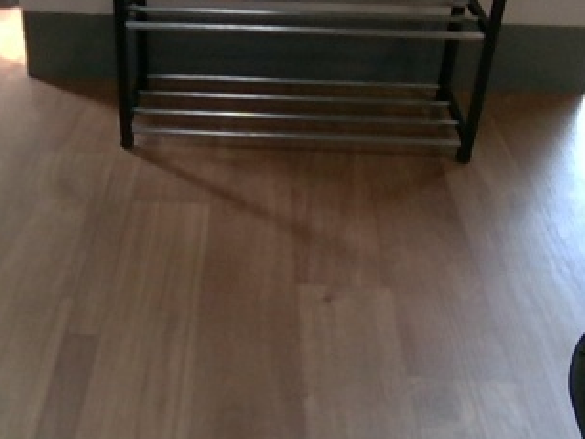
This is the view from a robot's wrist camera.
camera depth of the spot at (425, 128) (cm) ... 119.8
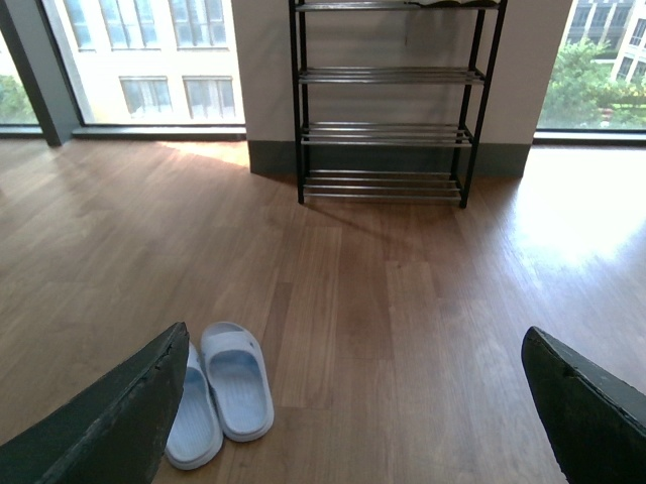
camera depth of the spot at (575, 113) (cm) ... 164.6
